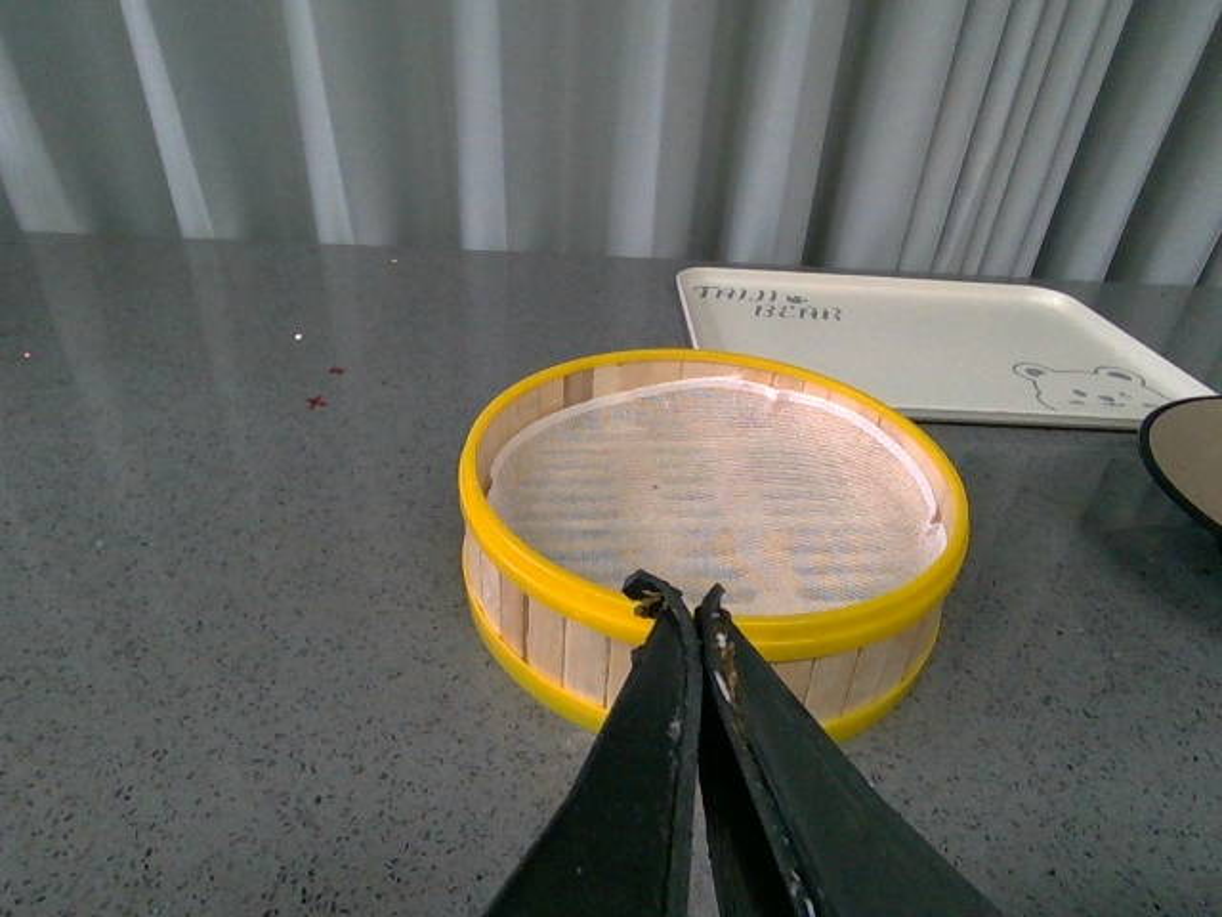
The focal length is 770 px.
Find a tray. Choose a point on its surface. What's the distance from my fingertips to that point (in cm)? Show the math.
Where the fingertips would meet: pixel (677, 631), depth: about 10.2 cm
Tray: pixel (995, 381), depth: about 57.5 cm
Forward = object depth - fingertip depth = 57.5 - 10.2 = 47.3 cm
Right of the fingertips: about 28.4 cm
Down from the fingertips: about -8.9 cm
Distance = sqrt(forward^2 + right^2 + down^2) = sqrt(47.3^2 + 28.4^2 + (-8.9)^2) = 55.9 cm
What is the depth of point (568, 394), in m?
0.41
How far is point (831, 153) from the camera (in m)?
0.74
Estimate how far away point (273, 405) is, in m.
0.48
